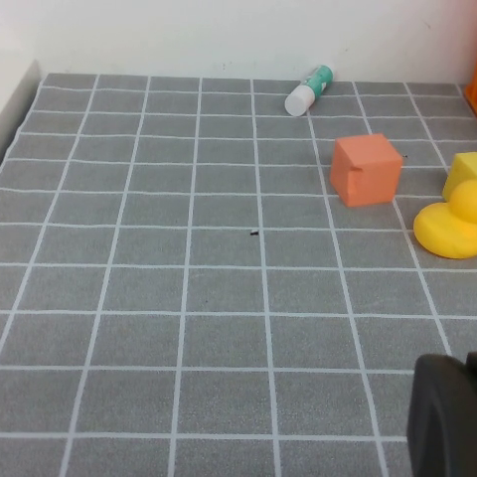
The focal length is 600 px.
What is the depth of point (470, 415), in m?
0.087
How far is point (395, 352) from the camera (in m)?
0.330
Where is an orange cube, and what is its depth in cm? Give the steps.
Position in the image: (365, 164)
Edge pixels: (366, 135), (366, 205)
Apparent span = 205 - 135 = 70 px
Actual span: about 5.0 cm
Distance from the camera = focal length * actual span / apparent span = 600 * 5.0 / 70 = 42.9 cm
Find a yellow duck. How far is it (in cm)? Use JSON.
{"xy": [453, 229], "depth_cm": 38.2}
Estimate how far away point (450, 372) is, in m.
0.101
